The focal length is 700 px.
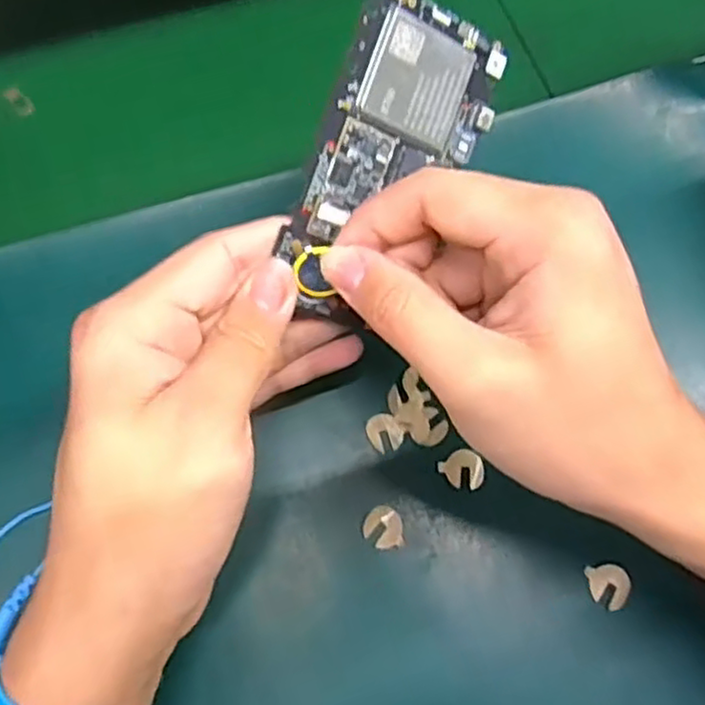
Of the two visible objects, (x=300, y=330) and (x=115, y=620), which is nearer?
(x=115, y=620)

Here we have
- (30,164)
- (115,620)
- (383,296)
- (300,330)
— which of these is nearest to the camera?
(115,620)

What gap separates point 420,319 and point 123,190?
0.858 feet

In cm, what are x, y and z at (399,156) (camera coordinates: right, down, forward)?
(1.8, -7.4, 26.0)

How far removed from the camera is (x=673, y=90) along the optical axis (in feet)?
1.24

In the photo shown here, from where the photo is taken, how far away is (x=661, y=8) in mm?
413

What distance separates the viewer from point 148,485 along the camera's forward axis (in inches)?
8.11

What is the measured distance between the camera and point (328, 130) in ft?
0.81

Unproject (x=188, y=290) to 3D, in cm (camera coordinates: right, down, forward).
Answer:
(-5.4, -2.1, 22.9)

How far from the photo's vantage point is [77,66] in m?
0.40

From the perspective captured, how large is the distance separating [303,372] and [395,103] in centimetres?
11.1

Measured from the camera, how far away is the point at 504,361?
20.9 cm

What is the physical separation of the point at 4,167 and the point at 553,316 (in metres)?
0.33

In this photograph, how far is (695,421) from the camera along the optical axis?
0.23 meters

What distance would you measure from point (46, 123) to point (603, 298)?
333mm

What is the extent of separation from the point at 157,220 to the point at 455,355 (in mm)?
214

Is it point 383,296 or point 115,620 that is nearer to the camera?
point 115,620

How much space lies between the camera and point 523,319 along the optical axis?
21.2cm

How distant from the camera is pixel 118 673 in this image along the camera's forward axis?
211 millimetres

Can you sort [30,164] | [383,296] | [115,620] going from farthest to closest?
[30,164] > [383,296] > [115,620]

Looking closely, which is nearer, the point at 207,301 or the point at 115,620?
the point at 115,620

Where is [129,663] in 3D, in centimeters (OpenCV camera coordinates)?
(-6.5, 8.9, 21.2)
